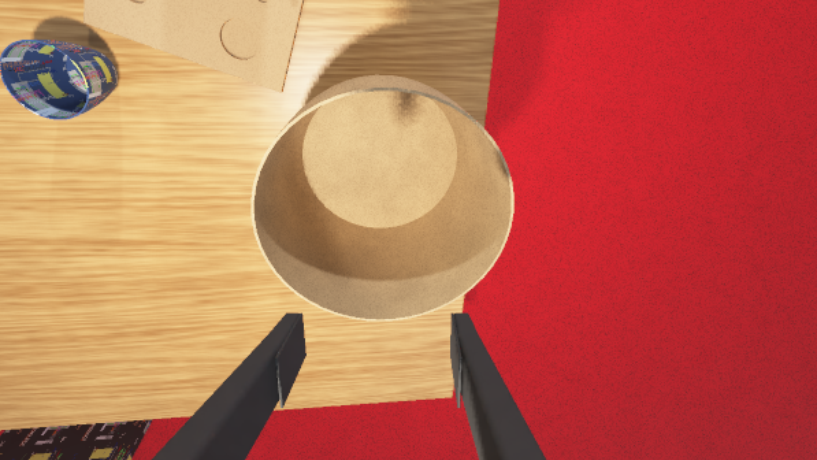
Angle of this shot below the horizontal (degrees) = 60
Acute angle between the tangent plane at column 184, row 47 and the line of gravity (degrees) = 90
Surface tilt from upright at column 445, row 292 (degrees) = 0
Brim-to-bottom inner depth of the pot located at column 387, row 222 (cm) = 14
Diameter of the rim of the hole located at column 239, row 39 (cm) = 3
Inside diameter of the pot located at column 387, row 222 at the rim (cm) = 19
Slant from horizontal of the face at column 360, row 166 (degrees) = 0
